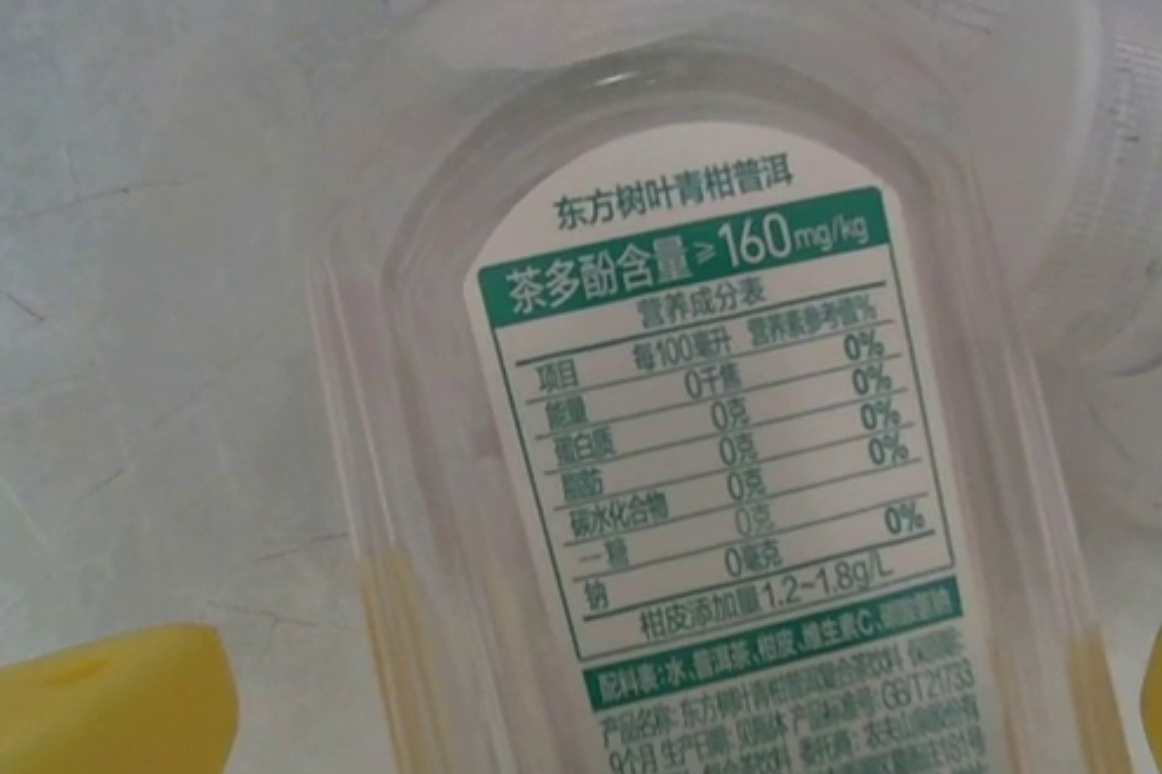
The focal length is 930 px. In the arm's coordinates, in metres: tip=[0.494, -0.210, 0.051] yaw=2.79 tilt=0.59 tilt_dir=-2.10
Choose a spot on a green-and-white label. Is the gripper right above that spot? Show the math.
Green-and-white label: pixel (720, 462)
Where the gripper would land: (688, 672)
Error right in the image ≈ -0.002 m
Error up in the image ≈ 0.022 m
Image right, in the arm's axes = (cos(yaw), sin(yaw)) = (cos(2.79), sin(2.79)) = (-0.939, 0.344)
Image up, in the arm's axes = (-sin(yaw), cos(yaw)) = (-0.344, -0.939)
Move = error right × image right + error up × image up = -0.002 × (-0.939, 0.344) + 0.022 × (-0.344, -0.939) = (-0.006, -0.021) m
New position = tip + move = (0.494, -0.210) + (-0.006, -0.021) = (0.488, -0.231) m
Distance to move = √((-0.006)² + (-0.021)²) = 0.022 m
Lined up (within 0.02 m)? 0.022 ≥ 0.02, so no
